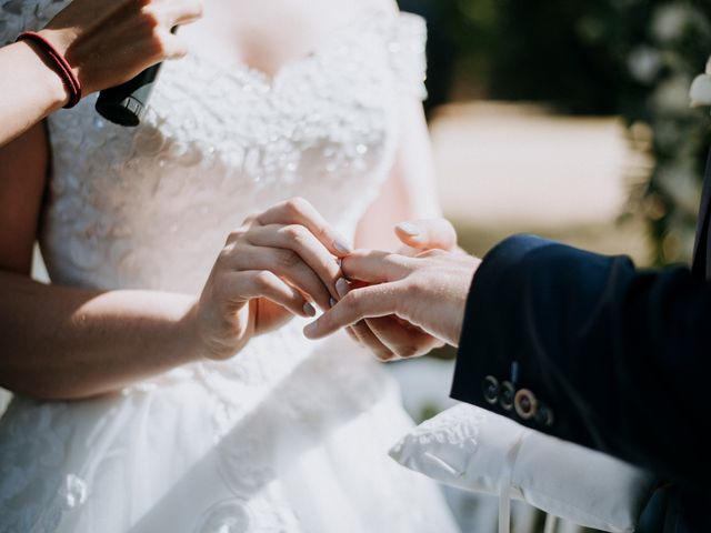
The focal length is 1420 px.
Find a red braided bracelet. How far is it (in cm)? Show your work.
Pixel: (58, 64)
Edge pixels: (32, 31), (80, 99)
Size in pixels = √((80 − 32)² + (99 − 31)²) = 83 px
True size ≈ 6.5 cm
Depth = focal length × true size ÷ size in pixels = 1420 × 6.5 ÷ 83 = 111.2 cm
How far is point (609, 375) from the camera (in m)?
0.992
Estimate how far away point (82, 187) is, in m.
1.298
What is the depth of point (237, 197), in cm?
134.3
